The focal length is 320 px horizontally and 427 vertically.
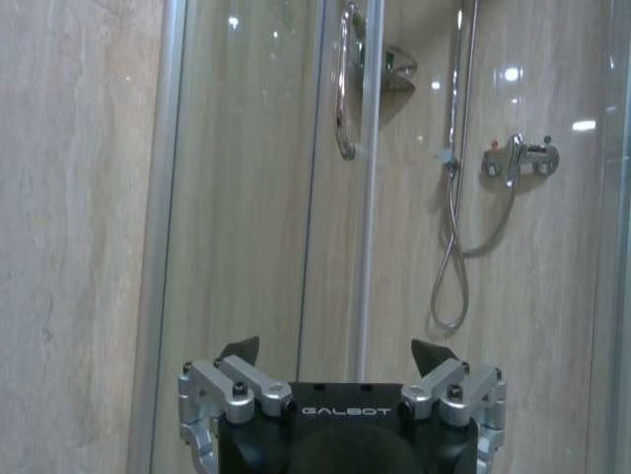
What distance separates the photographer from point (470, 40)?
3.806ft

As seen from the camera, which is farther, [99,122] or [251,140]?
[251,140]

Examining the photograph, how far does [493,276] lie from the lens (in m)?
1.056

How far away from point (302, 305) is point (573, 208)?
0.870 meters

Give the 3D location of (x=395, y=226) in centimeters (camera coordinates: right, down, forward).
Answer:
(29.1, -4.1, 123.8)

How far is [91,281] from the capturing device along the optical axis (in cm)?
58.1

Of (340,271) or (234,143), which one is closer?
(234,143)

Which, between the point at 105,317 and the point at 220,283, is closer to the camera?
the point at 105,317

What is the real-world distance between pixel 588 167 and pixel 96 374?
132.4 centimetres

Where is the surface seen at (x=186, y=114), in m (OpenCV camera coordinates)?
(-0.286, -0.203, 0.683)

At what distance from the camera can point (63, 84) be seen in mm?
534

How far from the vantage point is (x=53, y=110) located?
20.71 inches

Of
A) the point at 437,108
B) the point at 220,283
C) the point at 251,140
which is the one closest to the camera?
the point at 220,283

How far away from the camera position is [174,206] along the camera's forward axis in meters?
0.666

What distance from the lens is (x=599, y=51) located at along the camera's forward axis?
97.1cm

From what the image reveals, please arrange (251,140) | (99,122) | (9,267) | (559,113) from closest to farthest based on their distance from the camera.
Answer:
1. (9,267)
2. (99,122)
3. (251,140)
4. (559,113)

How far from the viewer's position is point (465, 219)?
1.118m

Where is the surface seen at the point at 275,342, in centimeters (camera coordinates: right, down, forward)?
(-13.8, 23.4, 98.4)

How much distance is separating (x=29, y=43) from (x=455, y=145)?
115.4cm

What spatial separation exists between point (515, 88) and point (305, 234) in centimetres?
80.4

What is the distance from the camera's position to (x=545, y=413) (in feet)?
3.100

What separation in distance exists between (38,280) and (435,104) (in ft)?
3.984

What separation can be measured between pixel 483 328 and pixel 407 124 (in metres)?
0.628
